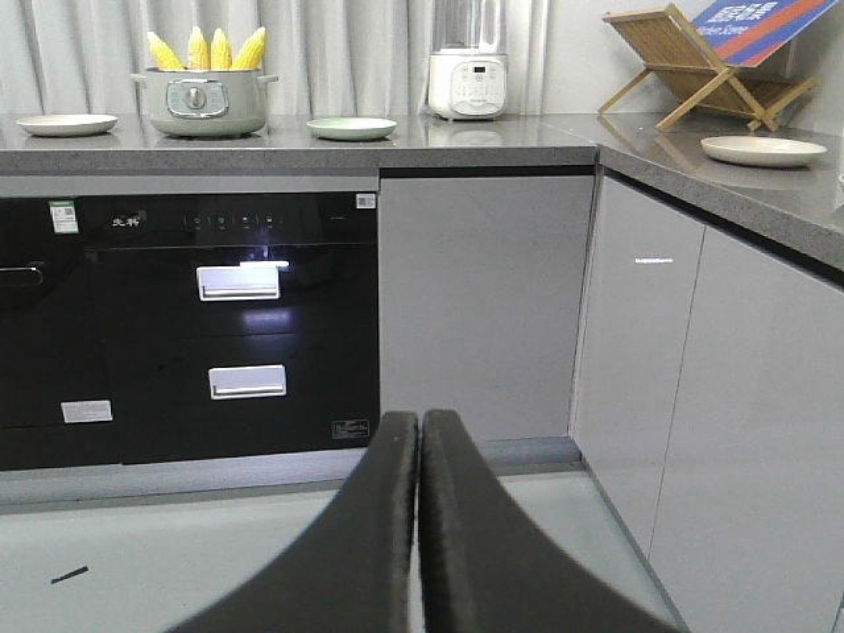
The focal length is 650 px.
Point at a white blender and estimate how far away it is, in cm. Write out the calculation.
Position in the image: (467, 71)
Edge pixels: (430, 60), (505, 60)
Size in the image = 505 − 430 = 75 px
Real size ≈ 19.8 cm
Depth = focal length × real size ÷ size in the image = 650 × 19.8 ÷ 75 = 171.6 cm
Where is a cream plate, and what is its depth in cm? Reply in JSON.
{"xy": [743, 150], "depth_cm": 109.3}
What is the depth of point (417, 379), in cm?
154.1
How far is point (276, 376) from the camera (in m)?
1.495
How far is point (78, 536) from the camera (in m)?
1.459
